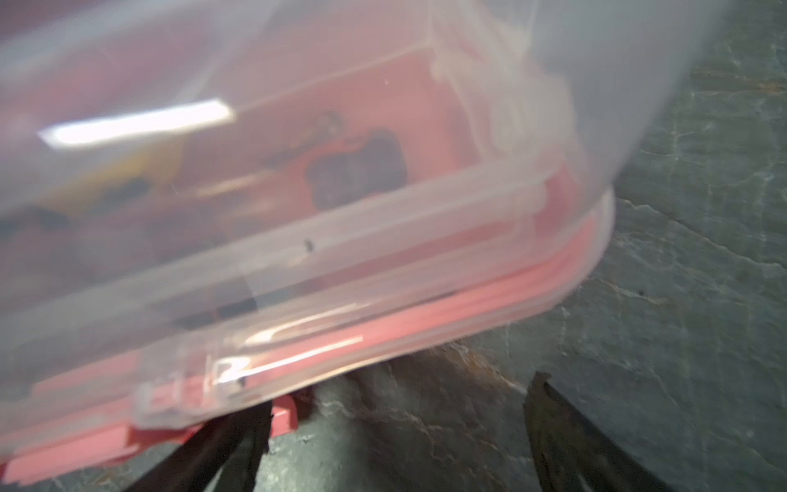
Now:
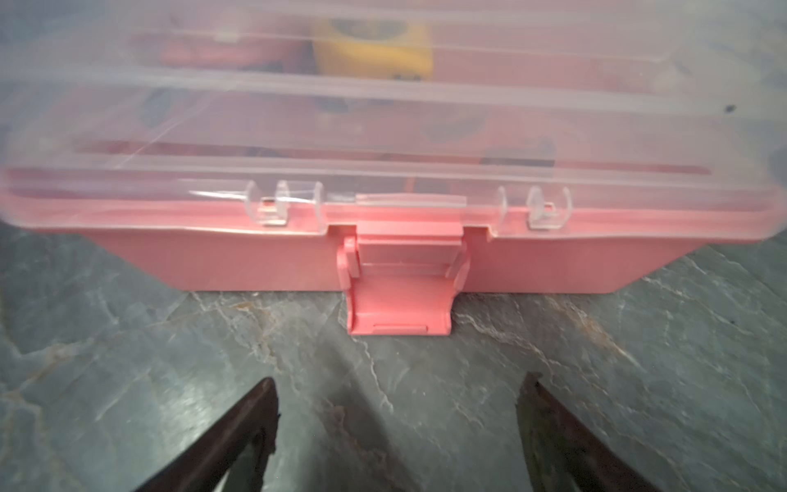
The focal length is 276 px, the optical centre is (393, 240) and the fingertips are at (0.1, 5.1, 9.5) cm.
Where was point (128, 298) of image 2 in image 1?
out of view
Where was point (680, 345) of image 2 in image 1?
[579, 348]
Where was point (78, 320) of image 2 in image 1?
out of view
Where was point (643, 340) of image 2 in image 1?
[535, 358]
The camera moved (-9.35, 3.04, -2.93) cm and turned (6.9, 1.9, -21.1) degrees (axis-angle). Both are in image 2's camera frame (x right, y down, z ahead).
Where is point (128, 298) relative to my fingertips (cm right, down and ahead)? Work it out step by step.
In image 1: out of view, so can't triangulate
Depth by eye ≈ 14.6 cm
Right of the camera ≈ -14.1 cm
Down from the camera ≈ 2.8 cm
From the fingertips = (right, down, depth) − fingertips = (-14.1, 2.8, 14.6) − (0.1, 5.1, 9.5) = (-14.2, -2.3, 5.1) cm
Between the fingers? no
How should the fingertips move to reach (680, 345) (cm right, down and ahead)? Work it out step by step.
In image 1: (579, 348)
Lens distortion: small
Without the rotation = (579, 348) rotated by (-6.9, -1.9, 21.1) degrees = (519, 448)
Disparity in x = 519 − 680 = -161 px
Pixels from centre = 519 − 393 = 126 px
Depth = (focal length × move right − pixels from centre × move ahead) ÷ disparity = (276 × (-9.35) − 126 × (-2.93)) ÷ (-161) = (-2580.6 − (-369.18)) ÷ (-161) = -2211.42 ÷ (-161) = 13.7 cm
Right of the camera ≈ 14.3 cm
Down from the camera ≈ 4.8 cm
From the fingertips = (right, down, depth) − fingertips = (14.3, 4.8, 13.7) − (0.1, 5.1, 9.5) = (14.2, -0.3, 4.2) cm
Between the fingers? no
